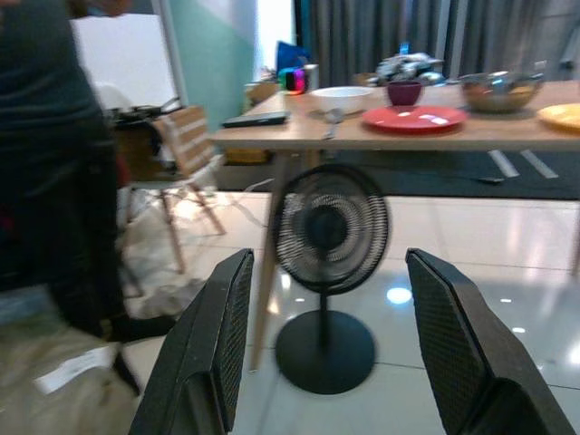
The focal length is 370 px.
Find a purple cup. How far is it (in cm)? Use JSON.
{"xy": [404, 93], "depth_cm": 83.2}
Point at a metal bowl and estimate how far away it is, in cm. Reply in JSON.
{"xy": [495, 91], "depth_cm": 77.7}
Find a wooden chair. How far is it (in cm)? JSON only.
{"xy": [186, 144], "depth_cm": 136.5}
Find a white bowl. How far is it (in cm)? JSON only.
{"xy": [343, 99], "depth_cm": 83.4}
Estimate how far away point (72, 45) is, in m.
0.78
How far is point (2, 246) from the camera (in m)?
0.91
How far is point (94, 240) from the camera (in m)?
0.95
